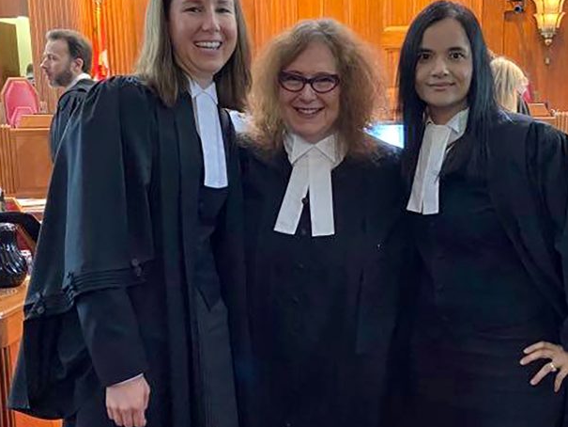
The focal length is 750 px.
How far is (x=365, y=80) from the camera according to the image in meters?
2.09

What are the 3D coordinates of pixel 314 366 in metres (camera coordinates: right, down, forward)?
(0.09, 0.42, 2.07)

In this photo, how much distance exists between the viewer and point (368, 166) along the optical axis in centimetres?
209

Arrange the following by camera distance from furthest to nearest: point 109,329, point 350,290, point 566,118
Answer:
point 566,118 → point 350,290 → point 109,329

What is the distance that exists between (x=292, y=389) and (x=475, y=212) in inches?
27.9

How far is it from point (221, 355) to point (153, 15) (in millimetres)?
845

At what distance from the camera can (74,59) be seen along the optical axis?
17.1 ft

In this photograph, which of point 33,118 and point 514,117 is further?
point 33,118

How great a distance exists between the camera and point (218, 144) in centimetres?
187

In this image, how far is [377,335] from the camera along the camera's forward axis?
6.64ft

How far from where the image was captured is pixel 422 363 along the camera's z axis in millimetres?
2008

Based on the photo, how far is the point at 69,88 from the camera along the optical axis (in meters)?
4.92

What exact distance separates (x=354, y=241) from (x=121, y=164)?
2.17ft

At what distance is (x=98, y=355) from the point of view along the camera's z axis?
166 cm

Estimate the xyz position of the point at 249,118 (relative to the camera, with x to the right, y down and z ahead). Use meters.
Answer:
(-0.10, -0.26, 2.11)

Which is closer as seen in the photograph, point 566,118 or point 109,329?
point 109,329

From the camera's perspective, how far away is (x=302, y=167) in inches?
80.9

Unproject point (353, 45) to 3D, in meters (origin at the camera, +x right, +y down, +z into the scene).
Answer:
(0.20, -0.47, 2.11)

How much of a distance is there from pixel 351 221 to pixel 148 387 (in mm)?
686

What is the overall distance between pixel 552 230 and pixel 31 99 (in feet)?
31.1

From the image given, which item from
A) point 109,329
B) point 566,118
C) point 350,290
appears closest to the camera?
point 109,329

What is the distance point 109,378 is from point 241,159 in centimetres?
71
